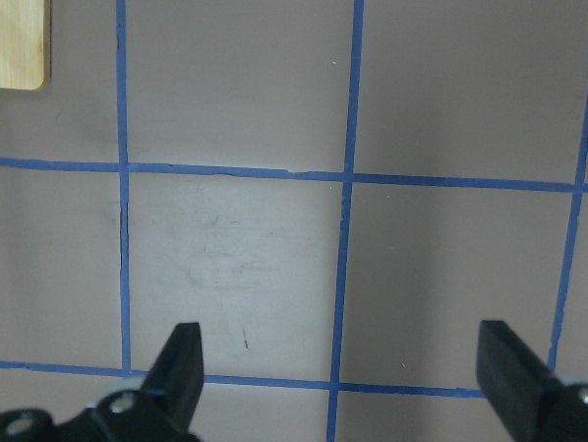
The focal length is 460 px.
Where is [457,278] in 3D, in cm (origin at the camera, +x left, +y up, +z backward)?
(-17.6, -6.1, -48.8)

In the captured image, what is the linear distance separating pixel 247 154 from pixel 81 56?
0.20 meters

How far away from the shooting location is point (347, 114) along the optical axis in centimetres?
47.8

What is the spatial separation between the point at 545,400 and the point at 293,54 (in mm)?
431

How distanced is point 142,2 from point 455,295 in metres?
0.45

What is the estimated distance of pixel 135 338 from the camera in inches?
20.18

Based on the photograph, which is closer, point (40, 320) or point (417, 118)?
point (417, 118)

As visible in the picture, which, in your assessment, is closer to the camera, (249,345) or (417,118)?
(417,118)

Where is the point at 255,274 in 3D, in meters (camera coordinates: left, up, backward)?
(0.042, -0.058, -0.499)

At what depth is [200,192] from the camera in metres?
0.49

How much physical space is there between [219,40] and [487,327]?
0.43 metres

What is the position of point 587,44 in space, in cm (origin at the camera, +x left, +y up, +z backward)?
(-30.1, 18.1, -46.2)

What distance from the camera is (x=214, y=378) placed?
0.51 meters

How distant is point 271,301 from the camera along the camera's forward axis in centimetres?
50.1

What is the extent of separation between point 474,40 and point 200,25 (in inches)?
11.14

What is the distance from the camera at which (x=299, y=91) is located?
477 mm

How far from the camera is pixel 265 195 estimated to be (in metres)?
0.49

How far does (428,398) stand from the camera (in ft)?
1.64

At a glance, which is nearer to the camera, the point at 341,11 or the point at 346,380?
the point at 341,11

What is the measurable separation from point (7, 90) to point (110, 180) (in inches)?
5.70

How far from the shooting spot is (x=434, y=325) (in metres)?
0.49
